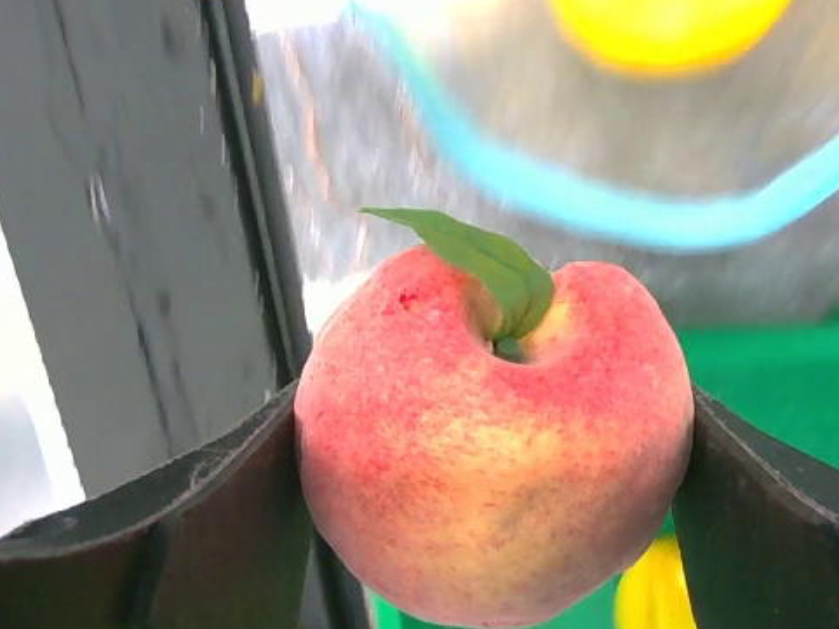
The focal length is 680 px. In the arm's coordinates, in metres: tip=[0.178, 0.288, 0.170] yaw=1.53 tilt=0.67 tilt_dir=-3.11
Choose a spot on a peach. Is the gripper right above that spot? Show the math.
Peach: pixel (483, 485)
Going straight down, the gripper lands at: (496, 398)
Gap right in the picture ≈ 0.001 m
Gap up in the picture ≈ 0.004 m
Picture right, in the arm's axes = (cos(yaw), sin(yaw)) = (cos(1.53), sin(1.53)) = (0.041, 0.999)
Picture up, in the arm's axes = (-sin(yaw), cos(yaw)) = (-0.999, 0.041)
Move = gap right * picture right + gap up * picture up = 0.001 * (0.041, 0.999) + 0.004 * (-0.999, 0.041) = (-0.004, 0.001) m
Goal = tip + move = (0.178, 0.288) + (-0.004, 0.001) = (0.174, 0.289) m
Distance to move = sqrt((-0.004)^2 + 0.001^2) = 0.004 m
Lined up (within 0.02 m)? 0.004 < 0.02, so yes
